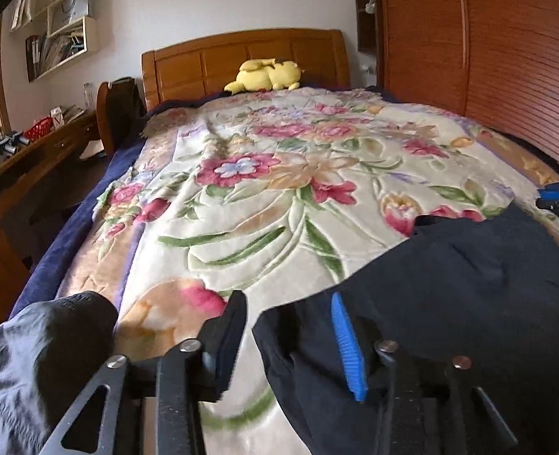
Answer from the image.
Depth of the spot at (405, 71) minus depth of the spot at (421, 370)? (Unit: centimetres) Just the number. 109.4
Depth of the spot at (138, 265) minus depth of the spot at (467, 346)? (Unit: centimetres) Just the number. 18.4
Depth of the spot at (204, 422) minus depth of the spot at (202, 344)? (Unit: centimetres) Just the number. 9.0
